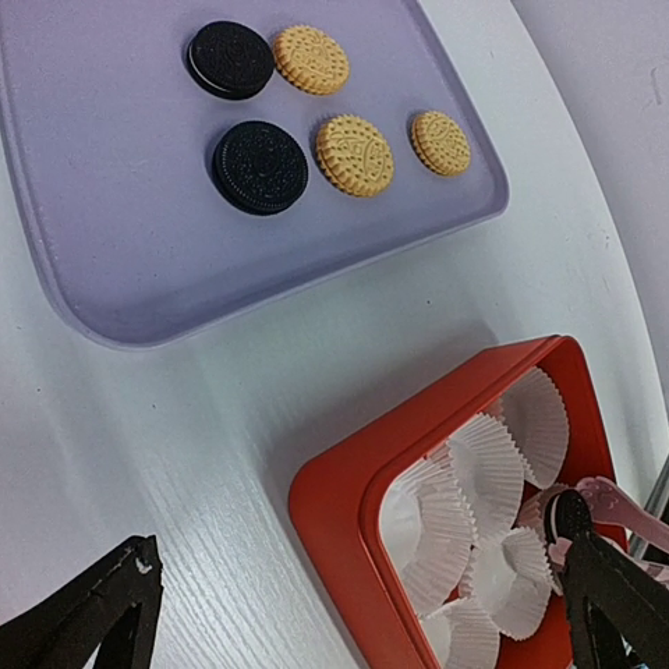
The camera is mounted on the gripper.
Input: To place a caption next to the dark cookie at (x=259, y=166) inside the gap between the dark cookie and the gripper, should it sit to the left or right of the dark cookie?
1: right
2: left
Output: 1
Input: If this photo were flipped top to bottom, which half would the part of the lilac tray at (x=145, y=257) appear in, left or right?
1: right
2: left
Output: 2
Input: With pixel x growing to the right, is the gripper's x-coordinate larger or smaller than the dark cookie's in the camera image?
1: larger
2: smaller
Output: 1
